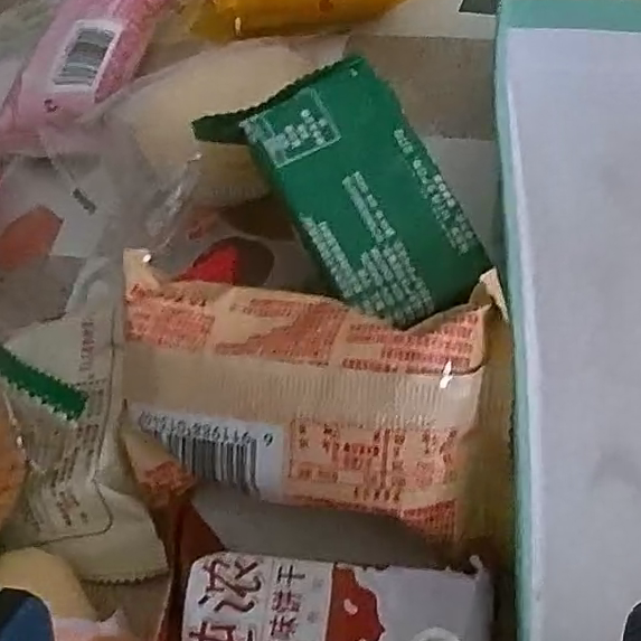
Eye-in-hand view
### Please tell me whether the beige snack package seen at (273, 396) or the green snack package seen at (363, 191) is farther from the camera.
The green snack package

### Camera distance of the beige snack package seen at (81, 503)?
16.6 cm

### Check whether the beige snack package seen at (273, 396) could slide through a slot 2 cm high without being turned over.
No

